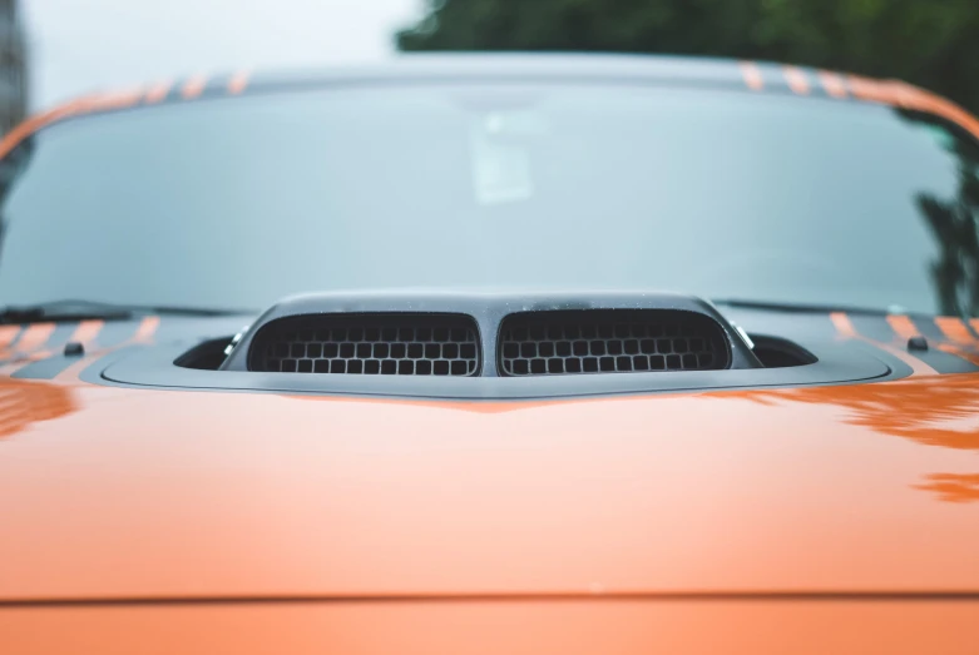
Nearer to camera: the point at (805, 504), or the windshield wiper at (806, 306)?
The point at (805, 504) sits closer.

Give the depth of the right grille vent at (609, 342) relative to the camera. Round it.
I'd estimate 2.1 m.

Estimate the distance from the camera to the vent grille at (369, 345). Round it.
It's about 2.1 m away.

Seen from the camera, which is farther off, the point at (479, 455) or the black hood scoop at (503, 347)?
The black hood scoop at (503, 347), I'd say.

